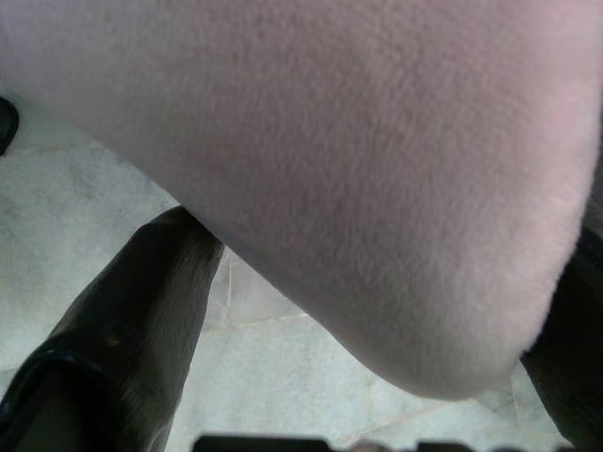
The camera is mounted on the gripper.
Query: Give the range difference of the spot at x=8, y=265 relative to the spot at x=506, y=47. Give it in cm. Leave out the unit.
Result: 50.4
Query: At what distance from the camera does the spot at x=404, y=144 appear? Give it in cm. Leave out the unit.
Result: 5.1
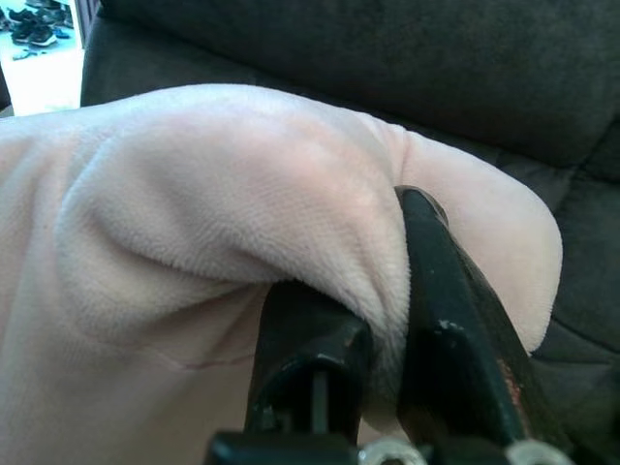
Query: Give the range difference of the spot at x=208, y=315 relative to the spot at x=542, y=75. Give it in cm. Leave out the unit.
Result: -32.6
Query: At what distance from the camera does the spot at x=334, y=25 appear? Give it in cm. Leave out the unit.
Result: 42.7
